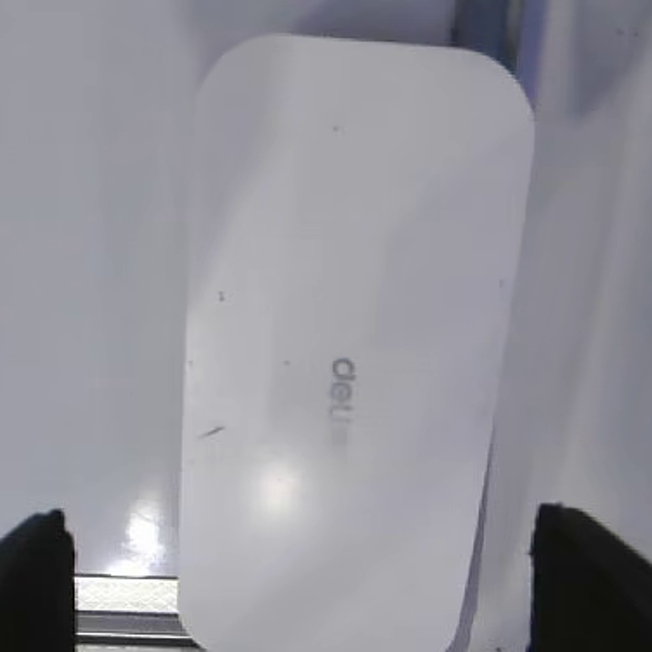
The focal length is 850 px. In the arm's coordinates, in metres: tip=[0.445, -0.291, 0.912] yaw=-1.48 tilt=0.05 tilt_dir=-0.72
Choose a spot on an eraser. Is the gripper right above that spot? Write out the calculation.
Eraser: pixel (349, 347)
Spot straight below the gripper: (287, 415)
Offset right in the image ≈ 0.011 m
Offset up in the image ≈ 0.014 m
Image right, in the arm's axes = (cos(yaw), sin(yaw)) = (cos(-1.48), sin(-1.48)) = (0.091, -0.996)
Image up, in the arm's axes = (-sin(yaw), cos(yaw)) = (0.996, 0.091)
Move = offset right × image right + offset up × image up = 0.011 × (0.091, -0.996) + 0.014 × (0.996, 0.091) = (0.015, -0.010) m
Target = tip + move = (0.445, -0.291) + (0.015, -0.010) = (0.460, -0.301) m
Length of the move = √(0.015² + (-0.010)²) = 0.018 m
Lined up (within 0.02 m)? 0.018 < 0.02, so yes
